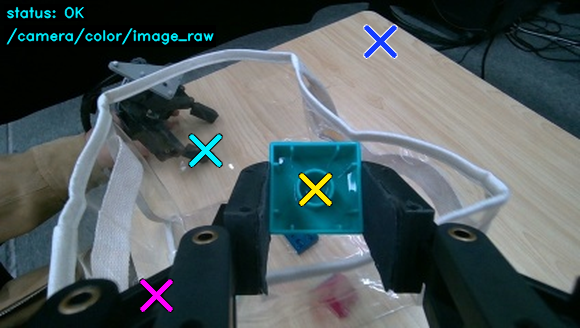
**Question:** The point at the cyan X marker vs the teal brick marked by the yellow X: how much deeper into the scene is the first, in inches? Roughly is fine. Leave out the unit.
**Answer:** 12

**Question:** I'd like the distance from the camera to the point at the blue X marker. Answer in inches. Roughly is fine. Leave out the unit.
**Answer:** 23

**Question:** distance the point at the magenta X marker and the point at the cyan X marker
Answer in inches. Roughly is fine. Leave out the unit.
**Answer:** 15

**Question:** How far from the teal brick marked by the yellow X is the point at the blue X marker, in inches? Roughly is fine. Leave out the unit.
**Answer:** 22

